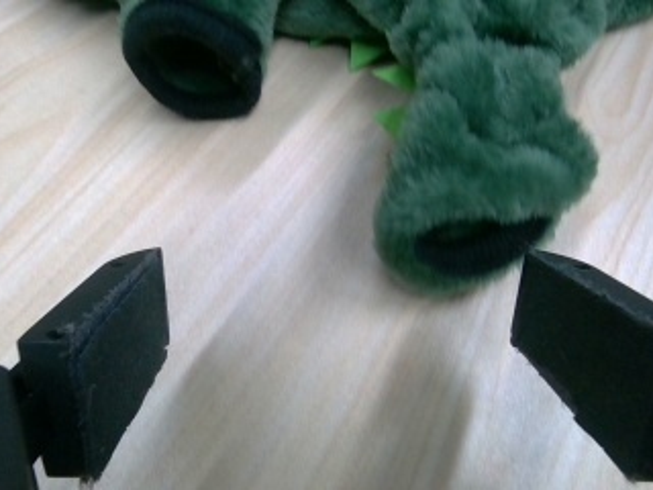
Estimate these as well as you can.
depth from camera for the spot at <125, 393>
1. 7.0 cm
2. 4.0 cm
1. 7.0 cm
depth from camera for the spot at <464, 333>
1. 12.3 cm
2. 5.6 cm
1. 12.3 cm
depth from camera for the spot at <158, 174>
1. 21.0 cm
2. 14.1 cm
2. 14.1 cm
depth from camera for the spot at <213, 323>
1. 43.5 cm
2. 18.4 cm
3. 28.3 cm
4. 11.9 cm
4. 11.9 cm
depth from camera for the spot at <449, 166>
1. 10.1 cm
2. 5.1 cm
1. 10.1 cm
